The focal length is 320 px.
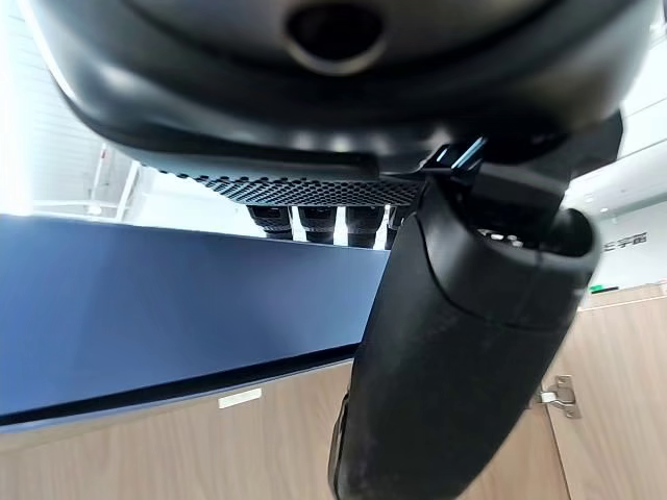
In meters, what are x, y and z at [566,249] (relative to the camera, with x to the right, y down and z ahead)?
(0.041, -0.002, 0.059)

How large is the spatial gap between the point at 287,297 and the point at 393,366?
1.77 inches

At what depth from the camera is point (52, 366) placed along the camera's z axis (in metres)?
0.066

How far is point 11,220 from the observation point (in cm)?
6.1

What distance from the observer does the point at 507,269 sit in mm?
54

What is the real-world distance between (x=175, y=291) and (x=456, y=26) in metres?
0.081

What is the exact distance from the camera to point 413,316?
6.3 centimetres

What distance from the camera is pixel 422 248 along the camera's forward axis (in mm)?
60

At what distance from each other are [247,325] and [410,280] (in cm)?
5.2

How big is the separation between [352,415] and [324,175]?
0.058 meters

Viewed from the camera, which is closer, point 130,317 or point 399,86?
point 399,86

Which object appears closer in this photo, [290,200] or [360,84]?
[360,84]

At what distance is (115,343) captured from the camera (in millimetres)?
74

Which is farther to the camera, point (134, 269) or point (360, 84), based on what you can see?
point (134, 269)

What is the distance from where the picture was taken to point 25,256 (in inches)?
2.56

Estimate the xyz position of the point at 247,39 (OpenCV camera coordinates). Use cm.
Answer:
(-1.4, -3.2, 4.5)

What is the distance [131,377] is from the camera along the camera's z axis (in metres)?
0.074
